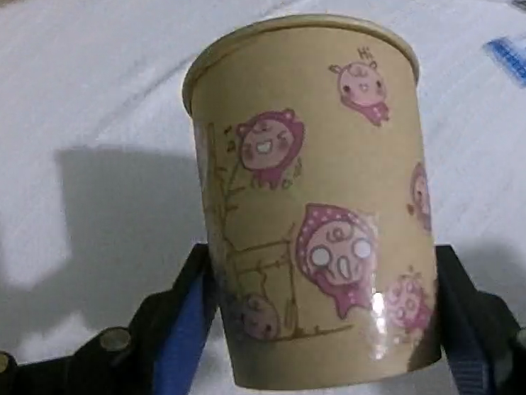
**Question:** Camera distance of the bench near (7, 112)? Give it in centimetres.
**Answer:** 22.1

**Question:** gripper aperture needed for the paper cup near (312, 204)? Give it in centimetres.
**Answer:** 5.5

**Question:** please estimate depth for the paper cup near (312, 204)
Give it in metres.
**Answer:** 0.090

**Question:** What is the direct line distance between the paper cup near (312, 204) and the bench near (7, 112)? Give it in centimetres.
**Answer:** 23.5

